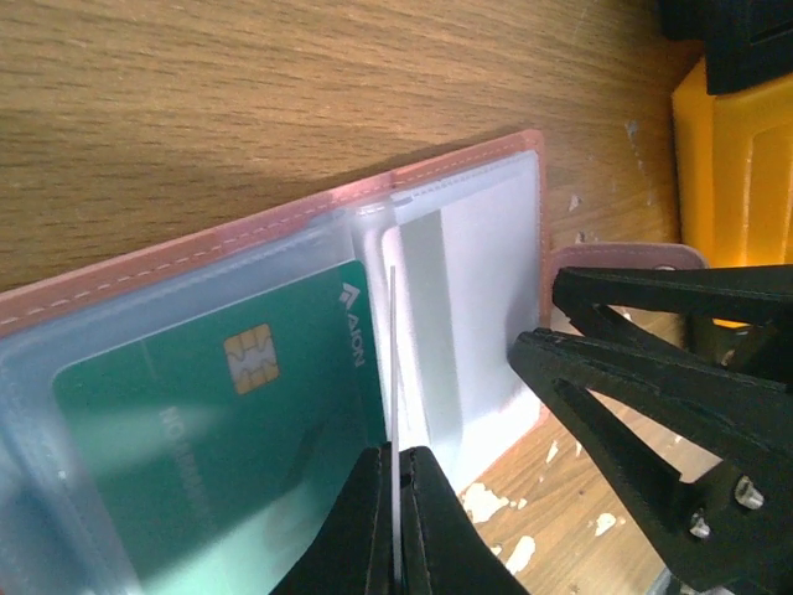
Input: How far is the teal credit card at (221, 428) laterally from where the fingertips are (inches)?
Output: left 1.2 inches
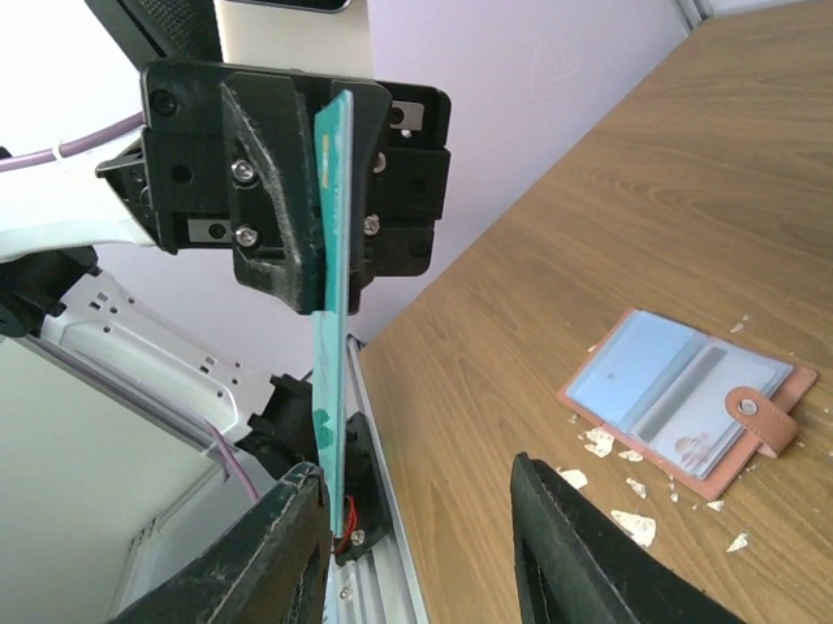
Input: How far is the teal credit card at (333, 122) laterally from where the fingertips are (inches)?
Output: left 0.7 inches
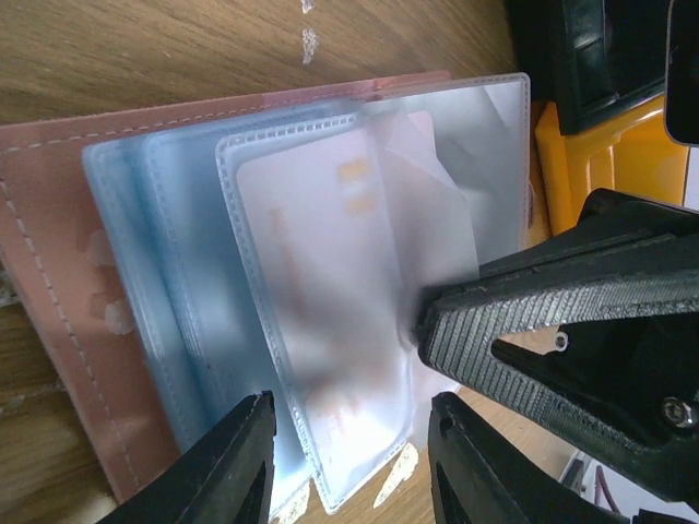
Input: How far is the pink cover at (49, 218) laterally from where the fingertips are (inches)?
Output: left 2.0 inches
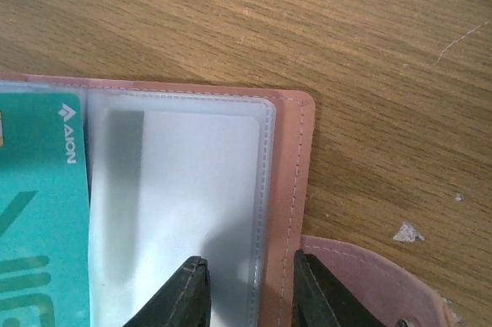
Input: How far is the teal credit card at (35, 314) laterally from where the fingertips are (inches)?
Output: left 2.6 inches
